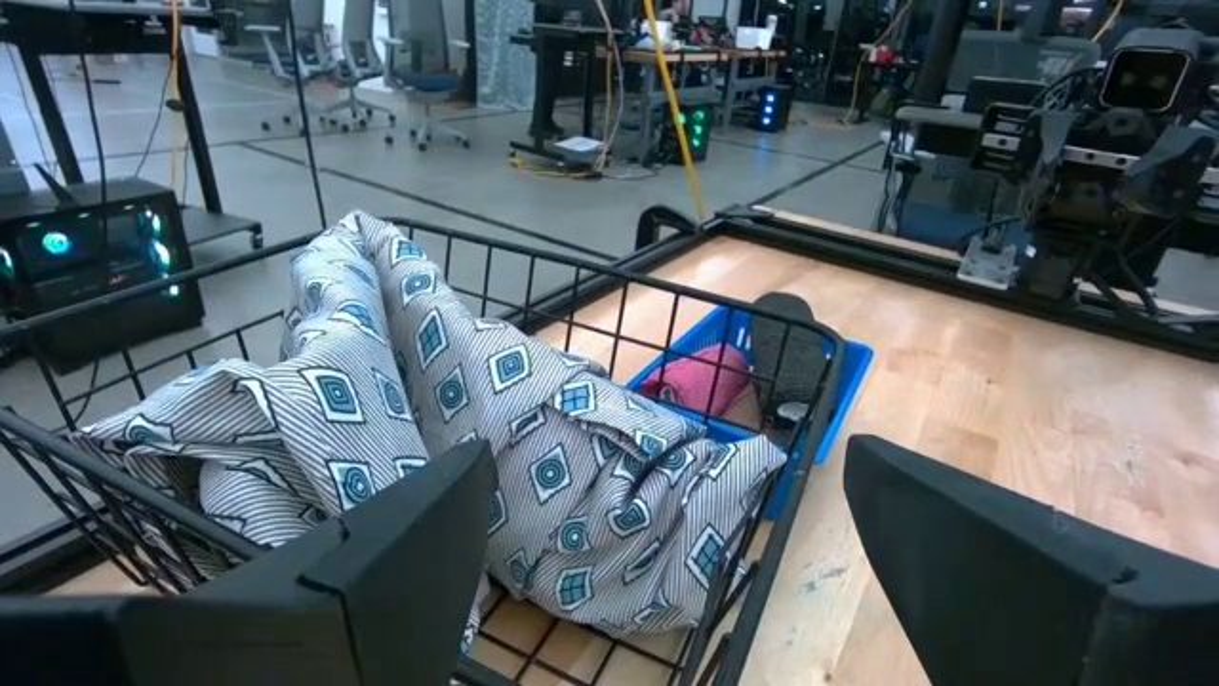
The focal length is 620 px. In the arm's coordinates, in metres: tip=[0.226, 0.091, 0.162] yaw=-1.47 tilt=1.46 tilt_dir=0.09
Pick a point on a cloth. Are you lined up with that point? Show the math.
Cloth: at (696, 382)
Going straight down, the gripper lands: below the image
Offset right in the image ≈ 0.046 m
Offset up in the image ≈ 0.220 m
Image right, in the arm's axes = (cos(yaw), sin(yaw)) = (cos(-1.47), sin(-1.47)) = (0.101, -0.995)
Image up, in the arm's axes = (-sin(yaw), cos(yaw)) = (0.995, 0.101)
Move = offset right × image right + offset up × image up = 0.046 × (0.101, -0.995) + 0.220 × (0.995, 0.101) = (0.224, -0.024) m
Goal = tip + move = (0.226, 0.091) + (0.224, -0.024) = (0.450, 0.067) m
Length of the move = √(0.224² + (-0.024)²) = 0.225 m
Lined up (within 0.02 m)? 0.225 ≥ 0.02, so no
